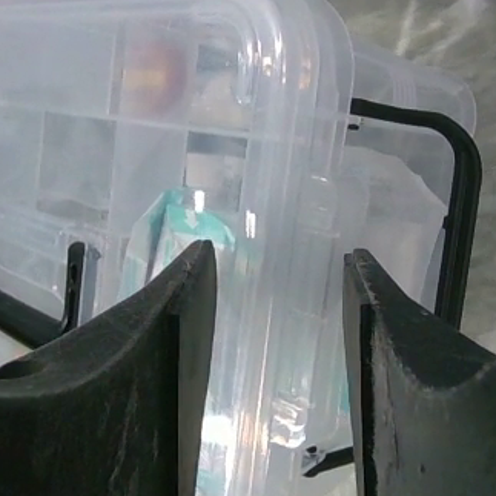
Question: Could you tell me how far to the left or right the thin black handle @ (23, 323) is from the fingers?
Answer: Estimate: 10.2 centimetres left.

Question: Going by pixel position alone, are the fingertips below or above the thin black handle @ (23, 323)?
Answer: In the image, the fingertips are above the thin black handle @ (23, 323).

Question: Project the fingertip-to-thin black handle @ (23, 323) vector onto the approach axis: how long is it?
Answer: 1.9 centimetres more.

